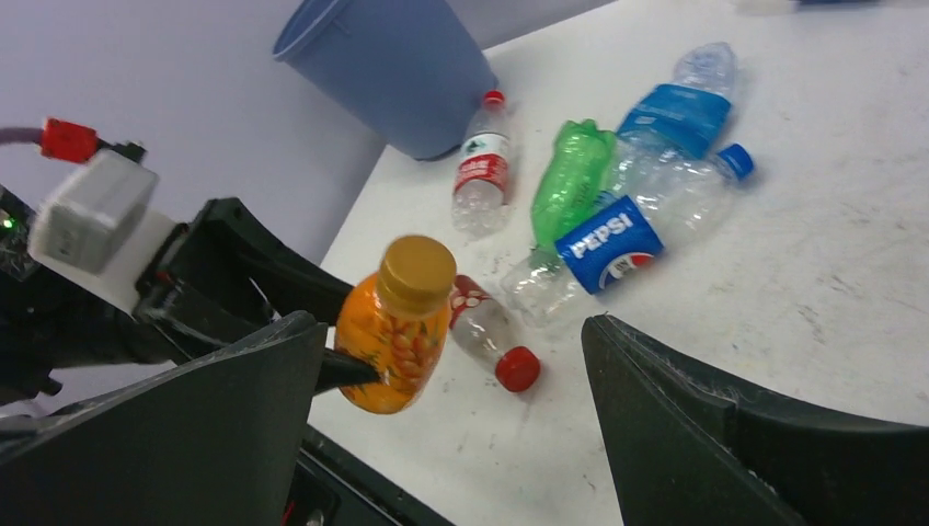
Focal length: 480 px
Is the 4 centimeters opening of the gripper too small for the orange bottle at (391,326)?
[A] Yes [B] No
[A] Yes
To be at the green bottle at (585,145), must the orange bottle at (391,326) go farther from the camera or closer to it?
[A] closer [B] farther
[B] farther
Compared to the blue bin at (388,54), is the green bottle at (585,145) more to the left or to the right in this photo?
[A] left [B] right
[B] right
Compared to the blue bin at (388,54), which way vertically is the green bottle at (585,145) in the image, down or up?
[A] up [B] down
[B] down
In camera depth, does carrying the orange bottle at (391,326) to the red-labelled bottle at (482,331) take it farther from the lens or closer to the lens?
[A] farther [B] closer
[A] farther
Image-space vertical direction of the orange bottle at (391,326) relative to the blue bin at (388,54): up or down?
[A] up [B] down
[B] down
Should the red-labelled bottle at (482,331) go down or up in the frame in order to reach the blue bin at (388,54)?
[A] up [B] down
[A] up
